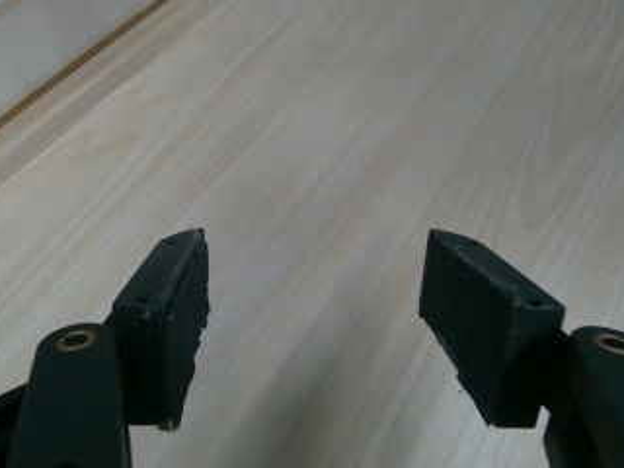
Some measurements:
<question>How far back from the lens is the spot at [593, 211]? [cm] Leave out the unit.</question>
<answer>18.1</answer>
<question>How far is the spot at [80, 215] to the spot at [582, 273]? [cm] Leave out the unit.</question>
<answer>20.1</answer>
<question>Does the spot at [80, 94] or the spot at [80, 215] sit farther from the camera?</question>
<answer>spot at [80, 94]</answer>
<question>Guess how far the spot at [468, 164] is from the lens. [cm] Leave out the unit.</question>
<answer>19.2</answer>
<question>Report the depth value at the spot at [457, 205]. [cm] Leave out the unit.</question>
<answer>18.1</answer>
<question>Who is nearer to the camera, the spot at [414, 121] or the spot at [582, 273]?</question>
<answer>spot at [582, 273]</answer>
